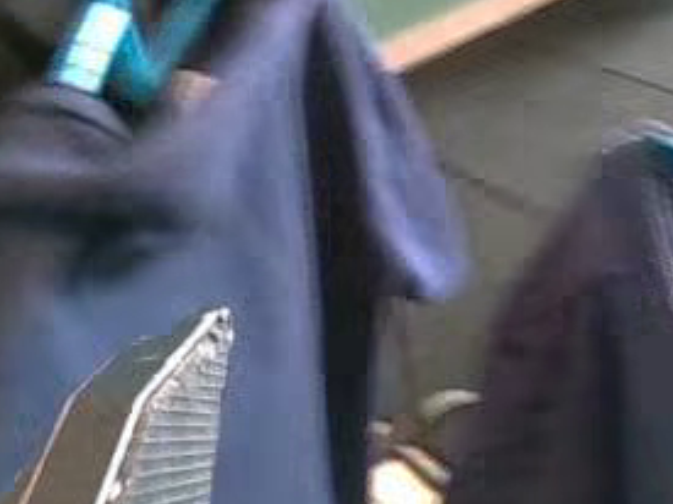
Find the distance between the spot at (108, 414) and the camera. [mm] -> 89 millimeters
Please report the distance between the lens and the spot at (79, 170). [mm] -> 238 millimeters
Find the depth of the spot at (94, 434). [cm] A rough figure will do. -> 9 centimeters
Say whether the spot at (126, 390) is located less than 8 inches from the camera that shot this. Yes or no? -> yes
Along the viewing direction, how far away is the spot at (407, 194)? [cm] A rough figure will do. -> 35 centimeters
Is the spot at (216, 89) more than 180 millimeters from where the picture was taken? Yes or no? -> yes
